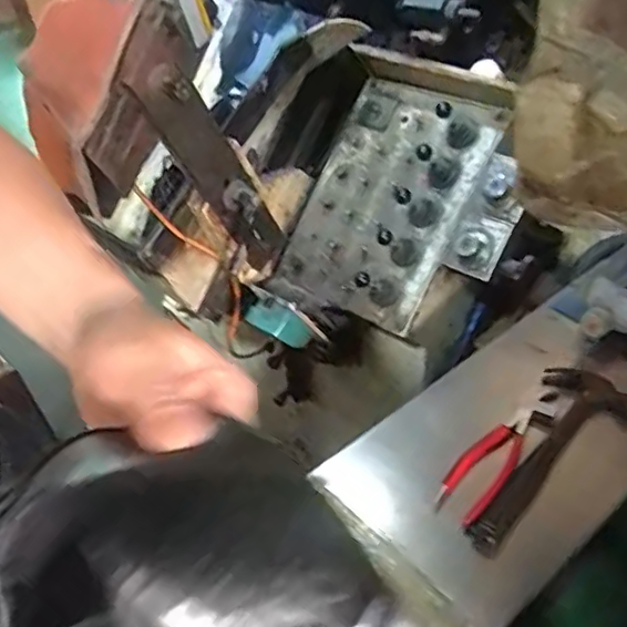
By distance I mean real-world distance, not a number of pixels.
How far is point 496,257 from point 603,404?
252 mm

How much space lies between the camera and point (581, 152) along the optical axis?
295mm

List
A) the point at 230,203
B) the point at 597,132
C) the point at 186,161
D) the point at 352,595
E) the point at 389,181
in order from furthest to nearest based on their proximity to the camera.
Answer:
the point at 389,181 → the point at 230,203 → the point at 186,161 → the point at 597,132 → the point at 352,595

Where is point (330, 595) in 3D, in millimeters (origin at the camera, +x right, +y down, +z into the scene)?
(6, 95, 212)

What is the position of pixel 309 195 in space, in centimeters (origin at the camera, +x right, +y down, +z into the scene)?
(-0.6, -18.5, 100.5)

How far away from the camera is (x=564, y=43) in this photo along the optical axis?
0.930ft

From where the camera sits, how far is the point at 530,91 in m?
0.299

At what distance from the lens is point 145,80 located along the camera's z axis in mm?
683

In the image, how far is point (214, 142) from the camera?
2.568 feet

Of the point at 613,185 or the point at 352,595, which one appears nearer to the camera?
the point at 352,595

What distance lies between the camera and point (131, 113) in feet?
2.334

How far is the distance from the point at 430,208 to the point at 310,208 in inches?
8.34

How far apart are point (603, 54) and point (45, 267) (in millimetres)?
290

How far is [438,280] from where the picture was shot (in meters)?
0.880

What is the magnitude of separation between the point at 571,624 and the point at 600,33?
502 mm

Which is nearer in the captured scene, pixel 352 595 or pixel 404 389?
pixel 352 595

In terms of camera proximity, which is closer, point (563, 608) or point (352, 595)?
point (352, 595)

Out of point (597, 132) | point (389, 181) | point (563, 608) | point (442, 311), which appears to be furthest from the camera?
point (442, 311)

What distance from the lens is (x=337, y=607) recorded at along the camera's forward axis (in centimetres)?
21.0

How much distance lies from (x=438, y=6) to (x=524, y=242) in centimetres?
36.6

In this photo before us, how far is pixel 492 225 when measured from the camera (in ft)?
2.770

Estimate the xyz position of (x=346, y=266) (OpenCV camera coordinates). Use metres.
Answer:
(0.049, -0.070, 0.953)

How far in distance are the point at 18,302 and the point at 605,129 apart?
12.22 inches
